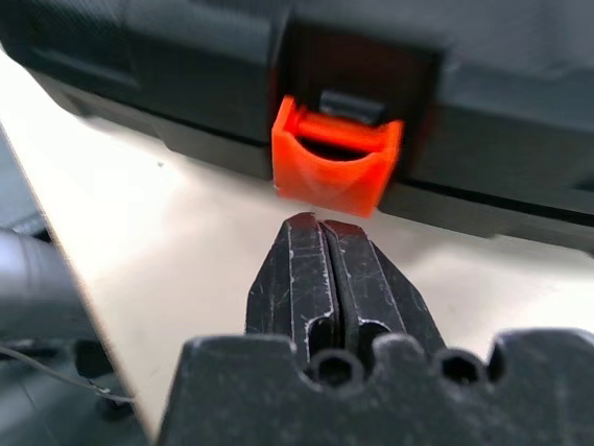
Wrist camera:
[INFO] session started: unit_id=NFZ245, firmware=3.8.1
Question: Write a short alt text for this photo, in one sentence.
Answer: A black robot gripper in front of a dark case with an orange latch.

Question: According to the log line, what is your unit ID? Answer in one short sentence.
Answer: My unit ID is NFZ245.

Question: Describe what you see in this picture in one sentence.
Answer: My black gripper points across a pale surface toward a dark case with an orange latch on its side.

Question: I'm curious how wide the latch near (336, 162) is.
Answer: 2.5 cm or so.

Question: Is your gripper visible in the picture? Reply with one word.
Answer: Yes

